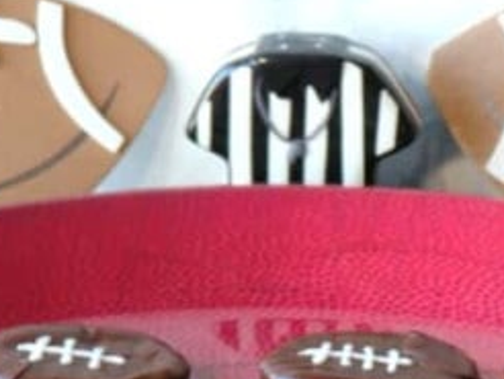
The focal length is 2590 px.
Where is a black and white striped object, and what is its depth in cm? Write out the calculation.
Pixel: (304, 111)
Edge pixels: (191, 115), (416, 111)
Span in pixels = sqrt((416 - 191)^2 + (115 - 111)^2) = 225 px
True span: about 5.8 cm
Depth = focal length * true span / span in pixels = 2590 * 5.8 / 225 = 66.8 cm
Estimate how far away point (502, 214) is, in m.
0.662
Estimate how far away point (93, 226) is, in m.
0.659
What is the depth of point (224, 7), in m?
0.692
